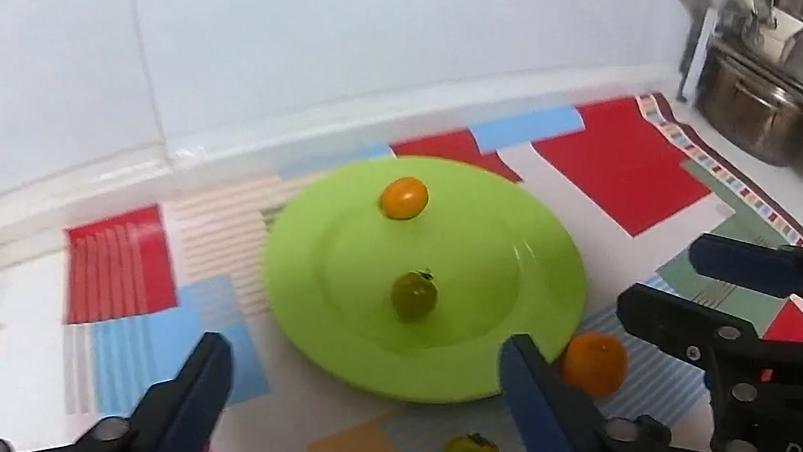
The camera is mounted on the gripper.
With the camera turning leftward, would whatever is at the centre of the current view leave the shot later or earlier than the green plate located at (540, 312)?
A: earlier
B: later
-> B
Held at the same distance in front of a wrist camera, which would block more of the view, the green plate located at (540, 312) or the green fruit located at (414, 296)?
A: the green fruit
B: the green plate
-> B
